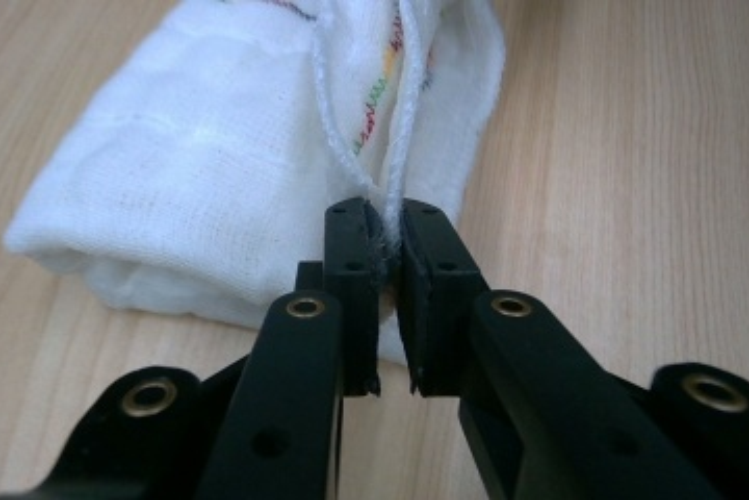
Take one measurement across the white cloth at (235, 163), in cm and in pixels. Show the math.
True span: about 13.5 cm
Edge pixels: (48, 163), (473, 163)
Span in pixels = 473 - 48 = 425 px
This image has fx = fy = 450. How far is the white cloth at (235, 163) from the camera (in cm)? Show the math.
Distance from the camera = focal length * true span / span in pixels = 450 * 13.5 / 425 = 14.3 cm
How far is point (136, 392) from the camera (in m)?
0.06
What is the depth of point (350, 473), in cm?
12.4
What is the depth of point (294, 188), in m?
0.12
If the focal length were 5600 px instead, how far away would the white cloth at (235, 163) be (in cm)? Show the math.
Distance from the camera = focal length * true span / span in pixels = 5600 * 13.5 / 425 = 177.9 cm
